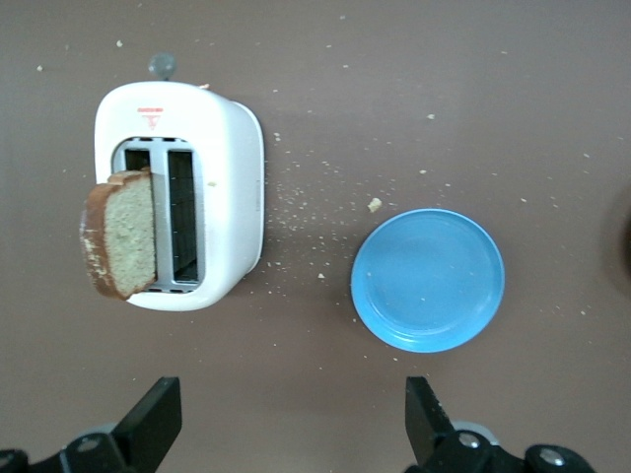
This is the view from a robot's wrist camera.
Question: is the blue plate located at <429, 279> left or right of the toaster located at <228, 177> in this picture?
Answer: right

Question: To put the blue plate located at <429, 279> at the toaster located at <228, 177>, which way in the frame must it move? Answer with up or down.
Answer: up

